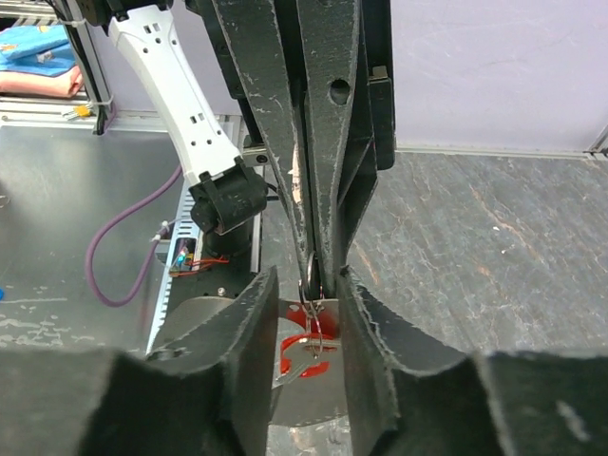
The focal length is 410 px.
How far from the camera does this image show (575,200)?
0.719 metres

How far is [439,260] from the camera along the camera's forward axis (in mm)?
614

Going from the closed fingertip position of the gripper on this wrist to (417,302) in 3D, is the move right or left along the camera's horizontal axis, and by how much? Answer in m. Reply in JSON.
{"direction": "right", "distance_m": 0.156}

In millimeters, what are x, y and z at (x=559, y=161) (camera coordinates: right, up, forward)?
(500, 131, 789)

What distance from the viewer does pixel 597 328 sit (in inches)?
21.97

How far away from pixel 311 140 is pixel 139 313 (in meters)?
0.451

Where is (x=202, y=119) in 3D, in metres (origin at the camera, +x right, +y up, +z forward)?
(-0.115, 0.124, 0.472)

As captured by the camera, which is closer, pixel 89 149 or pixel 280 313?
pixel 280 313

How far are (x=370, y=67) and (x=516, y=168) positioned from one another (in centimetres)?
69.6

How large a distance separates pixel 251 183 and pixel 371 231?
23.0 centimetres

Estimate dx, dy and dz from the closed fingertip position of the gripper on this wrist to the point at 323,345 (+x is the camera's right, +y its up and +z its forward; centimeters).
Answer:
(0.6, -2.9, 1.1)

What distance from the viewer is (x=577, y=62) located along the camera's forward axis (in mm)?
719

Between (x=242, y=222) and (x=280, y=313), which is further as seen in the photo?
(x=242, y=222)

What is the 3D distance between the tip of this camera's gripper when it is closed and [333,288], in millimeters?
12

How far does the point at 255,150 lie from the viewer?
216mm

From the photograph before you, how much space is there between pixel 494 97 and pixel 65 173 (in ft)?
2.549

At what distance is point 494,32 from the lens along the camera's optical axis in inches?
26.74

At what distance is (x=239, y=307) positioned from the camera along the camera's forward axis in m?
0.103

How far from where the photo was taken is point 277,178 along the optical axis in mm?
158

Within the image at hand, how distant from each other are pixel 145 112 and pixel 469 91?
0.610 meters

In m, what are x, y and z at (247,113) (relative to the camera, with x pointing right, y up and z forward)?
(-0.028, 0.056, 0.203)

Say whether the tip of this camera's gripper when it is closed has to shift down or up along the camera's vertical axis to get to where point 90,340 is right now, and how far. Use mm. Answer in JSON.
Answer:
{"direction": "down", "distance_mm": 119}

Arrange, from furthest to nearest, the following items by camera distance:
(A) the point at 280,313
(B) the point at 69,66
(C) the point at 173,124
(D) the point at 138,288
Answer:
(B) the point at 69,66 > (D) the point at 138,288 > (C) the point at 173,124 > (A) the point at 280,313

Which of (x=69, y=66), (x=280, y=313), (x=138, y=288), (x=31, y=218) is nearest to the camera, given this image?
(x=280, y=313)

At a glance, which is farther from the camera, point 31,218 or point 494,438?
point 31,218

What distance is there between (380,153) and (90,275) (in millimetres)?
479

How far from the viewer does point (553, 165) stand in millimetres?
779
